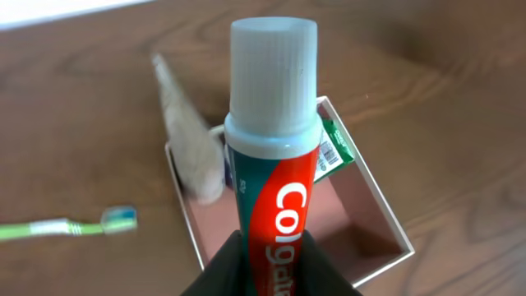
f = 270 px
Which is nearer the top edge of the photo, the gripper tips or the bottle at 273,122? the bottle at 273,122
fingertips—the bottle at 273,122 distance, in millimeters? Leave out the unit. 55
